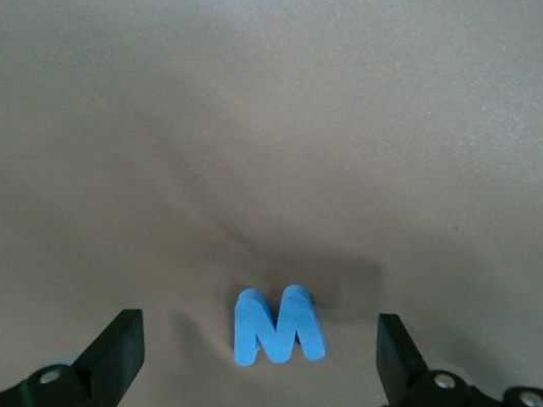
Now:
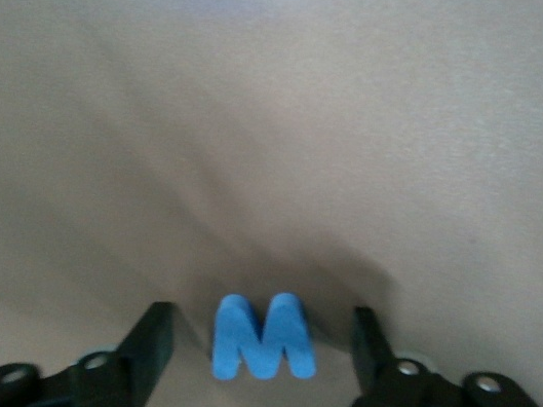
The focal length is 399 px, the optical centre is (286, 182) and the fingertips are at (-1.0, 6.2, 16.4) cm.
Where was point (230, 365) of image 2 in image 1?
[250, 352]
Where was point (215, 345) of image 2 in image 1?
[235, 335]
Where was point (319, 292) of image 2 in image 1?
[324, 281]
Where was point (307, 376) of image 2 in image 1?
[318, 358]
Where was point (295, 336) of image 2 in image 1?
[305, 322]
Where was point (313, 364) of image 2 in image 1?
[323, 346]
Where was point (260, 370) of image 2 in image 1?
[276, 355]
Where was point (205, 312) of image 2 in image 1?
[225, 306]
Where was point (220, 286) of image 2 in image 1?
[236, 279]
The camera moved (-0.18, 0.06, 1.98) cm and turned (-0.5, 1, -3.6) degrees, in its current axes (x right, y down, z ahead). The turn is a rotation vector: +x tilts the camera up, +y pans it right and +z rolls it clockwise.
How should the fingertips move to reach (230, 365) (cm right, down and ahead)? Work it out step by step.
In image 1: (250, 352)
Lens distortion: small
With the camera's turn undone = (250, 352) rotated by (0.5, -1, 3.6) degrees = (233, 345)
Disparity in y = 345 - 365 = -20 px
Pixels from centre = 345 - 182 = 163 px
Depth = (focal length × move down - pixels from centre × move ahead) / disparity = (399 × 0.06 - 163 × 1.98) / (-20) = (23.94 - 322.74) / (-20) = -298.8 / (-20) = 14.9 cm
Right of the camera = (x - centre x) × depth / focal length = (230 - 286) × 14.9 / 399 = -2.1 cm
Down from the camera = (y - centre y) × depth / focal length = (365 - 182) × 14.9 / 399 = 6.8 cm
From the fingertips = (right, down, depth) - fingertips = (-2.1, 6.8, 14.9) - (-1.0, 6.2, 16.4) = (-1.1, 0.6, -1.5) cm
Between the fingers? yes
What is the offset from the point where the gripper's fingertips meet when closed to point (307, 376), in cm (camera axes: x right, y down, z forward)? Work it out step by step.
In image 1: (318, 358)
Lens distortion: small
With the camera's turn undone = (318, 358) rotated by (0.5, -1, 3.6) degrees = (300, 355)
Disparity in y = 355 - 376 = -21 px
Pixels from centre = 355 - 182 = 173 px
Depth = (focal length × move down - pixels from centre × move ahead) / disparity = (399 × 0.06 - 173 × 1.98) / (-21) = (23.94 - 342.54) / (-21) = -318.6 / (-21) = 15.2 cm
Right of the camera = (x - centre x) × depth / focal length = (307 - 286) × 15.2 / 399 = 0.8 cm
Down from the camera = (y - centre y) × depth / focal length = (376 - 182) × 15.2 / 399 = 7.4 cm
From the fingertips = (right, down, depth) - fingertips = (0.8, 7.4, 15.2) - (-1.0, 6.2, 16.4) = (1.8, 1.2, -1.2) cm
Between the fingers? maybe
